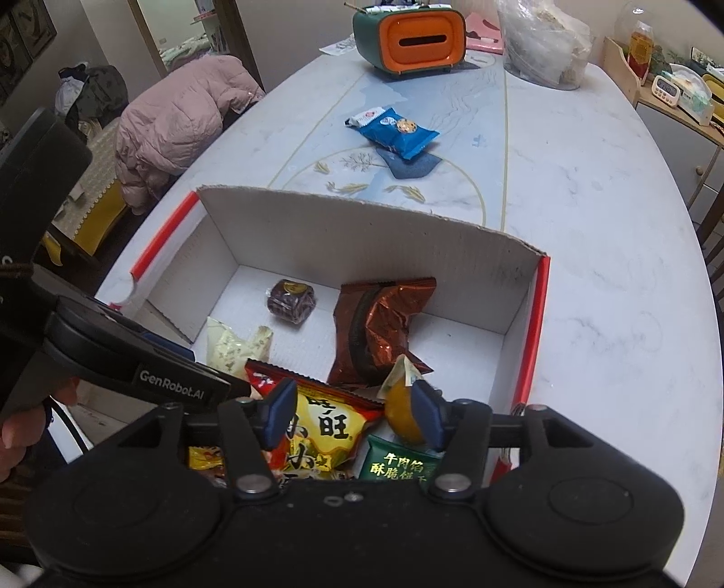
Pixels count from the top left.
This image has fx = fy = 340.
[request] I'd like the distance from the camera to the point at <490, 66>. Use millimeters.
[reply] I'd say 560 millimeters.
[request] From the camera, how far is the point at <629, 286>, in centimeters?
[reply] It's 26.3 centimeters away.
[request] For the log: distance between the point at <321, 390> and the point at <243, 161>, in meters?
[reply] roughly 0.396 meters
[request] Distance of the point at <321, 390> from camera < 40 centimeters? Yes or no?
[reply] yes
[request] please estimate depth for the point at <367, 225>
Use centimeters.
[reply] It's roughly 22.5 centimeters from the lens.
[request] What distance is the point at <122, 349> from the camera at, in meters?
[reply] Approximately 0.099 meters.
